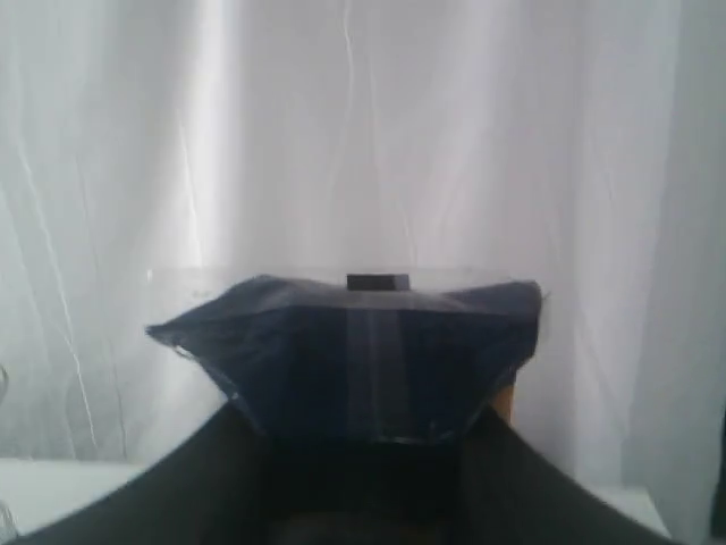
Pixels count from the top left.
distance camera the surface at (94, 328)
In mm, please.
783 mm.
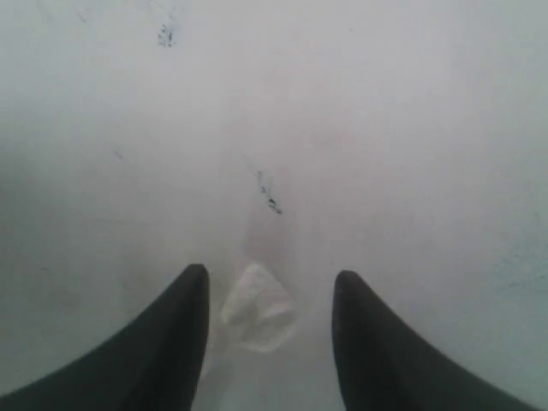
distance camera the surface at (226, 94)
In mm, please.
149 mm.
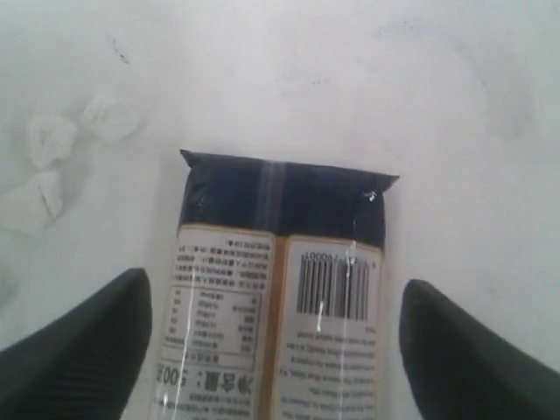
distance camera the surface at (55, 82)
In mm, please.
222 mm.
